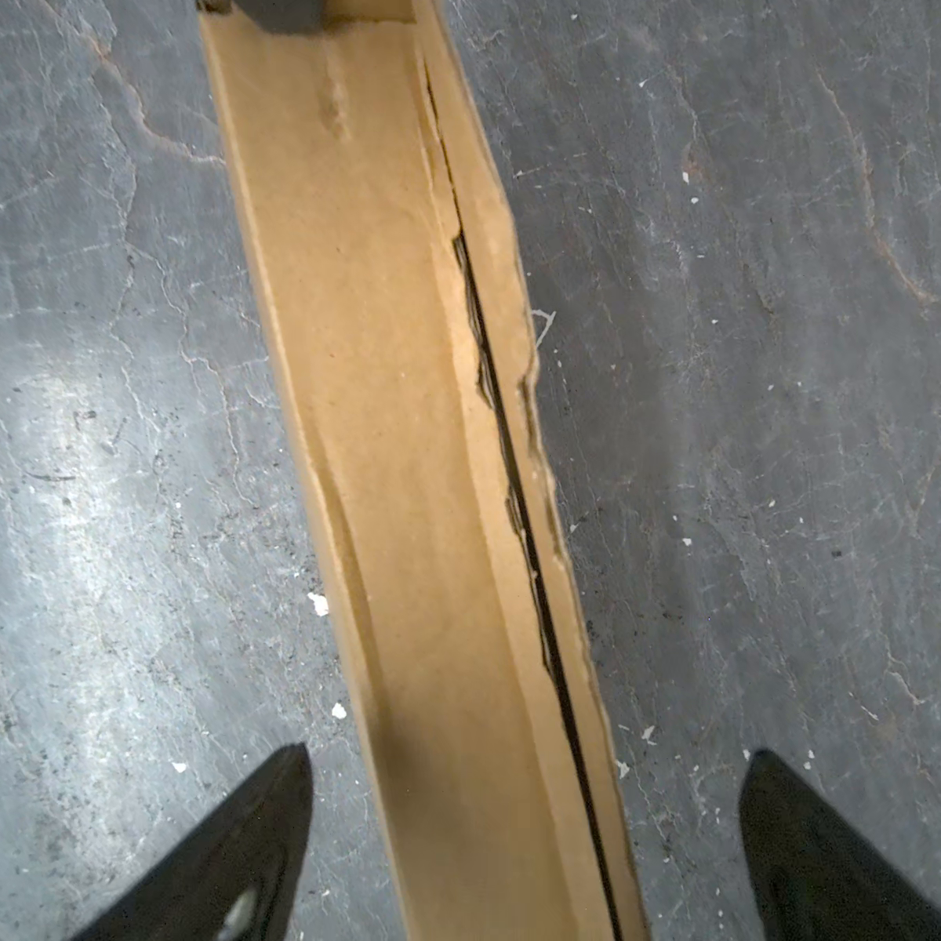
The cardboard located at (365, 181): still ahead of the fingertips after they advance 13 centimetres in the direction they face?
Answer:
no
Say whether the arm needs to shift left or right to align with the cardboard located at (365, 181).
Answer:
left
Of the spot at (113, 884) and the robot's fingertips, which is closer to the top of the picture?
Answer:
the robot's fingertips
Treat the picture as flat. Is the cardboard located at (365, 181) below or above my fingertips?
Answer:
above
